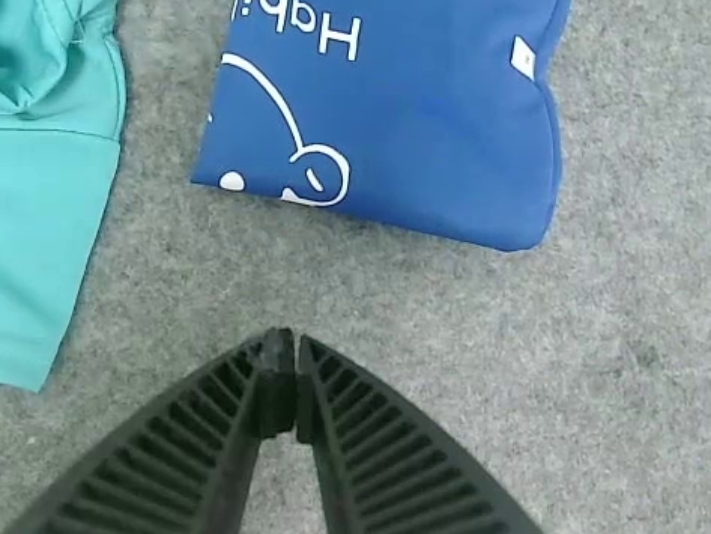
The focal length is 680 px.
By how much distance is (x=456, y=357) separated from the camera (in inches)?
12.32

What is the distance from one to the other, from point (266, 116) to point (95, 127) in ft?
0.23

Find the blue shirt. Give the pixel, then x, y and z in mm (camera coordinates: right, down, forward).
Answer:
(399, 72), at (19, -84, 291)

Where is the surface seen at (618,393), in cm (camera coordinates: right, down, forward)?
(12.9, 6.2, 33.9)

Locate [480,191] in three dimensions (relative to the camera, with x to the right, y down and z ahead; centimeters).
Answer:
(5.4, -3.2, 29.1)

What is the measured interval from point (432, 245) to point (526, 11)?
11.5cm

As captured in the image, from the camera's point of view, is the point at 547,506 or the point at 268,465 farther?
the point at 547,506

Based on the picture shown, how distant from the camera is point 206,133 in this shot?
0.876 ft

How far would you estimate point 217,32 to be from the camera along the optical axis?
289 mm

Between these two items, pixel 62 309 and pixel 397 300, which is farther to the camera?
pixel 397 300

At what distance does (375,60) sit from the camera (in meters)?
0.29

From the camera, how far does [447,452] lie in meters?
0.10

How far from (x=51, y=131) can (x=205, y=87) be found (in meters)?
0.06

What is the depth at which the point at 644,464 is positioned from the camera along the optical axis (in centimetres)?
34.1

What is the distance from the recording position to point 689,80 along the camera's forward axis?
36.9 centimetres

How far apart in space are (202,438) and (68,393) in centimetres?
17.8

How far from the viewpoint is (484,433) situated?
31.4 cm

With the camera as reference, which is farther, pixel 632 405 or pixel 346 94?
pixel 632 405
